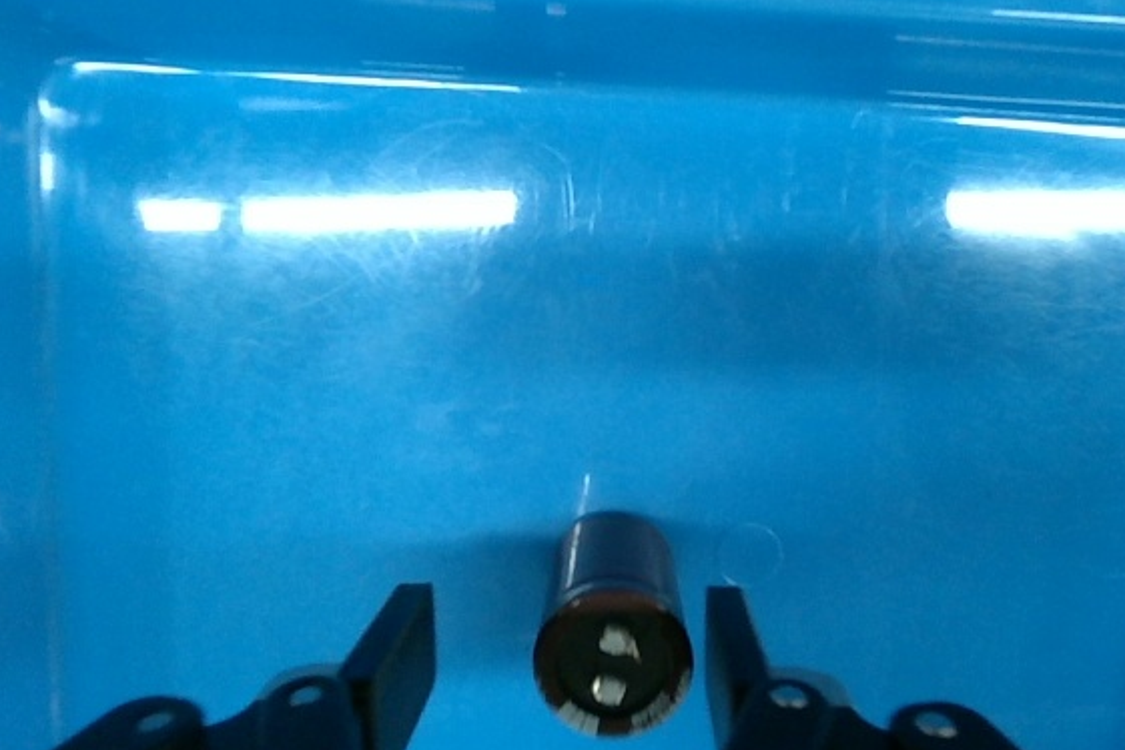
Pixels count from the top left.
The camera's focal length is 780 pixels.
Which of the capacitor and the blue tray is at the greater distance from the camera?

blue tray

